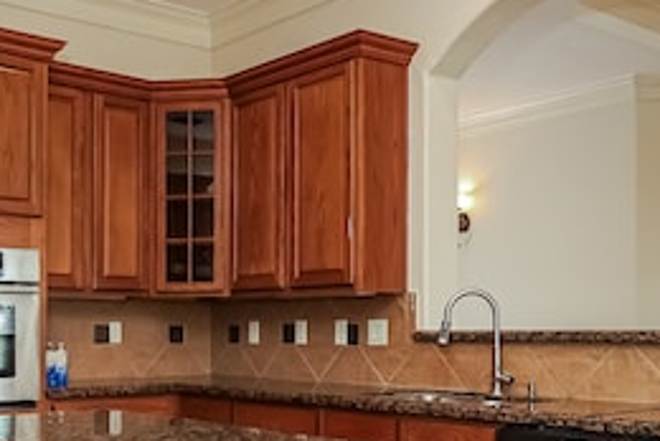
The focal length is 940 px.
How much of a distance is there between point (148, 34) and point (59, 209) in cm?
131

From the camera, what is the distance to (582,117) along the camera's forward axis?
6.89 metres

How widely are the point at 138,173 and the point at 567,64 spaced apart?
2969mm

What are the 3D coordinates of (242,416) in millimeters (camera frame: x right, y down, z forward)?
(-402, 900, 4208)

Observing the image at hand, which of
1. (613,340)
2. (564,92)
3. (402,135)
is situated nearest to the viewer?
(613,340)

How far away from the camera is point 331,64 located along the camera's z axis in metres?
4.29

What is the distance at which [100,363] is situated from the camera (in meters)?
4.90

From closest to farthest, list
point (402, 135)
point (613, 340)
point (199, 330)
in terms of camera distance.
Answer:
1. point (613, 340)
2. point (402, 135)
3. point (199, 330)

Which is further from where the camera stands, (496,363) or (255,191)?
(255,191)

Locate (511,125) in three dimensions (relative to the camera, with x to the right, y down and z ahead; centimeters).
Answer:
(134, -69, 740)

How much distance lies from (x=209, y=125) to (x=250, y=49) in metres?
0.66

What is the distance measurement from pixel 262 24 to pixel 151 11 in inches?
25.3

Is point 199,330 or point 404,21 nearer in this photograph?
point 404,21

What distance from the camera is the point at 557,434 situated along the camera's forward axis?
293cm

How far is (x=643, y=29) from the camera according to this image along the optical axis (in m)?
5.71

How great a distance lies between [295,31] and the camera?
16.5ft

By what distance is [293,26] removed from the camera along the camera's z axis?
5.04 metres

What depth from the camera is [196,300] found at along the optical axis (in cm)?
532

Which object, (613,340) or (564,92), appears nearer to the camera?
(613,340)

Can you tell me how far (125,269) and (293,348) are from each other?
956 millimetres

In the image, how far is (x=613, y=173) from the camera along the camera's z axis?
262 inches

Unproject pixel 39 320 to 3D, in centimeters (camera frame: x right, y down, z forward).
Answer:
(-127, 43, 398)

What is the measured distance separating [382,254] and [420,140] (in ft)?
1.77
